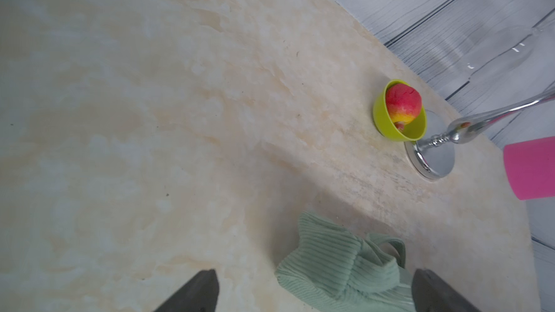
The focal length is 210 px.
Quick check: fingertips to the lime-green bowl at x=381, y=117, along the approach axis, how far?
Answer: approx. 0.299 m
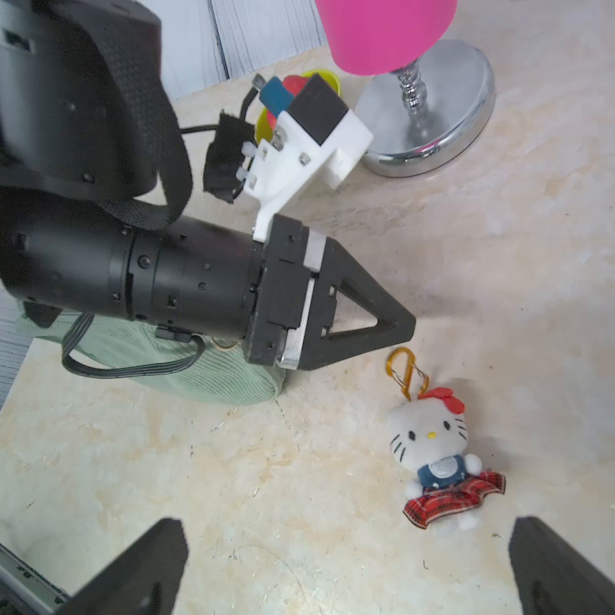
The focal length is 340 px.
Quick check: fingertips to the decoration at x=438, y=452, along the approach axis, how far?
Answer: approx. 0.097 m
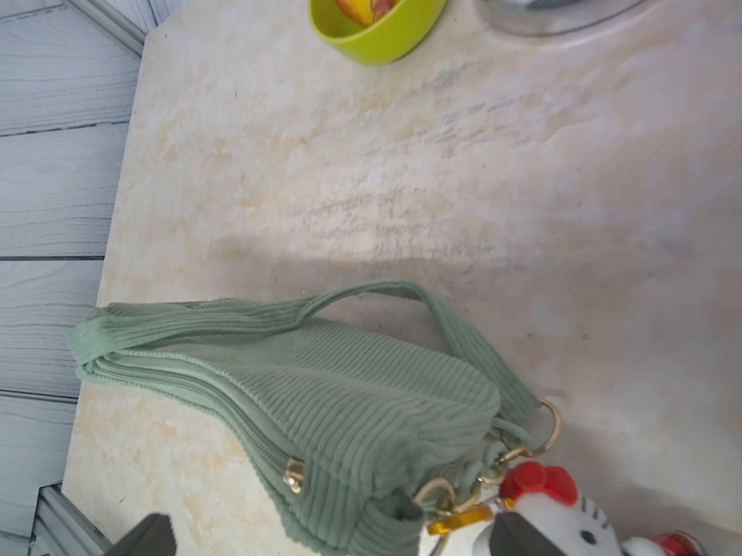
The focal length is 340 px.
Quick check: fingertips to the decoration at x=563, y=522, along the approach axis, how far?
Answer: approx. 0.031 m
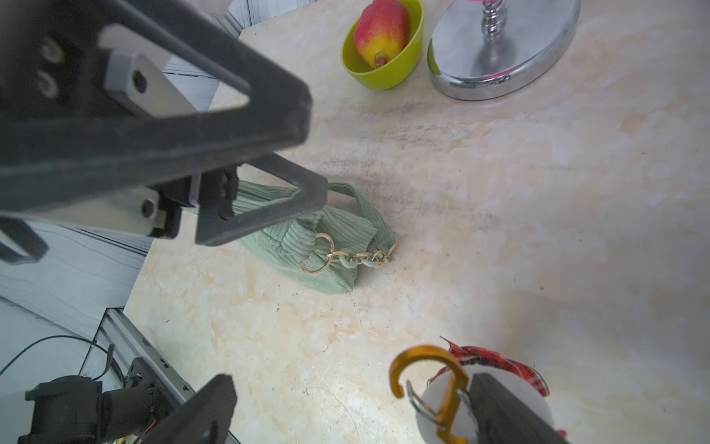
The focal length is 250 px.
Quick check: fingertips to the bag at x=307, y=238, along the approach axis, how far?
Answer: approx. 0.114 m
